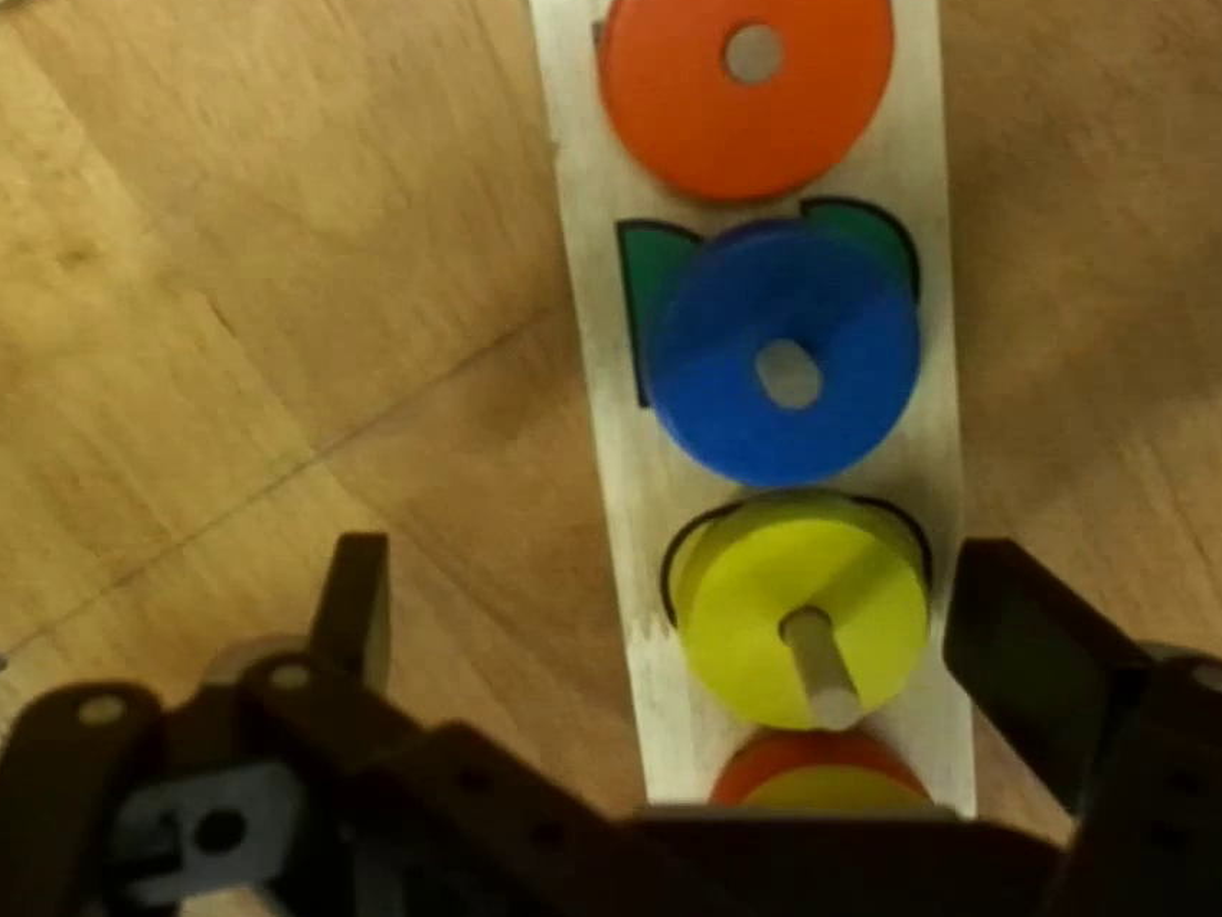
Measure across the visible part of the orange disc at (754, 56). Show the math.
Physical span ≈ 4.2 cm
Endpoints: (597, 56), (892, 56)
Apparent span = 892 - 597 = 295 px
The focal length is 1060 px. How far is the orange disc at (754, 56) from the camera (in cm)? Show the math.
Depth = focal length * physical span / apparent span = 1060 * 4.2 / 295 = 15.1 cm
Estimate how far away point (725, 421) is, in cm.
16.5
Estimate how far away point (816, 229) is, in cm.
15.8
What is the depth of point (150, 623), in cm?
20.1
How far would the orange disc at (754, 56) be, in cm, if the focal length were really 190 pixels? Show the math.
Depth = focal length * physical span / apparent span = 190 * 4.2 / 295 = 2.7 cm
